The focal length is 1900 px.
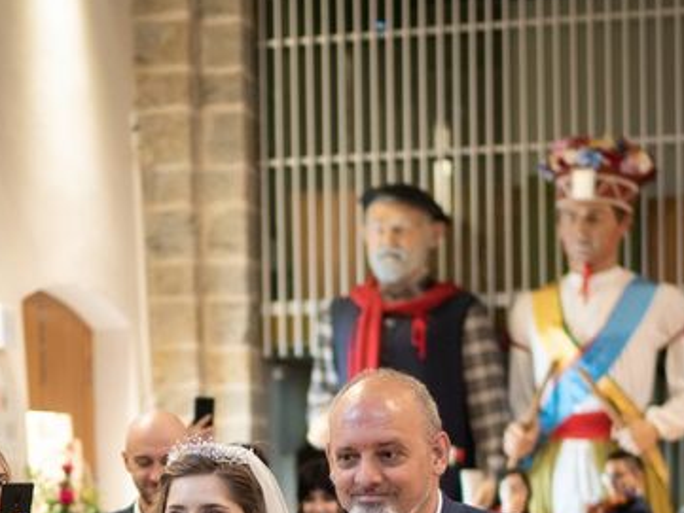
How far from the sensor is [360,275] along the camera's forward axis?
33.4 ft

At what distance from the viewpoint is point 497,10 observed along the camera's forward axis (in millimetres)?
10401

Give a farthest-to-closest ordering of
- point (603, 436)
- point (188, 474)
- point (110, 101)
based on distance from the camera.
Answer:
point (110, 101) → point (603, 436) → point (188, 474)

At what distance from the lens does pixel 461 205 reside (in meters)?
10.2

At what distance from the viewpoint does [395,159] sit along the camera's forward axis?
1019cm

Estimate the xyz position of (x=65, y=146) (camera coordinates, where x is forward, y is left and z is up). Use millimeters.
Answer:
(8992, 1315, 522)

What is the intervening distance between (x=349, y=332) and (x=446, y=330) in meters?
0.46

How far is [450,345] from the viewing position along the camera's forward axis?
8.65 m

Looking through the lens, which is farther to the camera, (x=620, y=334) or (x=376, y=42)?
(x=376, y=42)

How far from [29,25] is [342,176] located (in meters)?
2.25

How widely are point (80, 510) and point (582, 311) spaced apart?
2.37 meters

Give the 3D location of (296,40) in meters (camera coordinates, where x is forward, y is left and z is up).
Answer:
(10.39, 0.25, 1.18)

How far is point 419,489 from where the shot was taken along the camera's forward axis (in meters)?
3.47

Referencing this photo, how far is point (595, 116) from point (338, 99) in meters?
1.39

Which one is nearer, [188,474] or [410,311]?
[188,474]

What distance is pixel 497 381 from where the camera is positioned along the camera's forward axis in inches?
340

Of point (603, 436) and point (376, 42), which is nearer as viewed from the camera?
point (603, 436)

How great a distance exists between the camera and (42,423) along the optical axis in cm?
889

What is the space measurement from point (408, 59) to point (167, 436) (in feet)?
15.8

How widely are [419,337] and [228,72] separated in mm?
2216

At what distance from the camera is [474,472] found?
831cm

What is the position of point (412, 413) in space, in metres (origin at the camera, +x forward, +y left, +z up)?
(3.47, -0.13, -0.29)

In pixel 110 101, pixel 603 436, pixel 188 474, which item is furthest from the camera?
pixel 110 101
